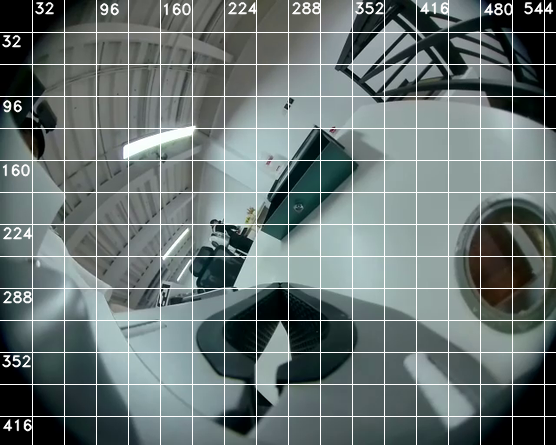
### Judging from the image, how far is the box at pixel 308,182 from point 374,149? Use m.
My estimate is 0.11 meters.

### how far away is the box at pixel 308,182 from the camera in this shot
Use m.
I'd estimate 0.20 meters.

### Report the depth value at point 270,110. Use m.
Roughly 1.95 meters.

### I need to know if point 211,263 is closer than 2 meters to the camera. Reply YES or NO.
YES.

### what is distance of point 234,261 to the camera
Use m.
It's about 1.26 meters away.

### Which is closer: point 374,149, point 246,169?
Closer: point 374,149

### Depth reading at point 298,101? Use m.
1.75 meters.

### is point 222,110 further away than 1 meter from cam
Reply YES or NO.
YES.

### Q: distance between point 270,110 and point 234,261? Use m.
roughly 2.50 meters

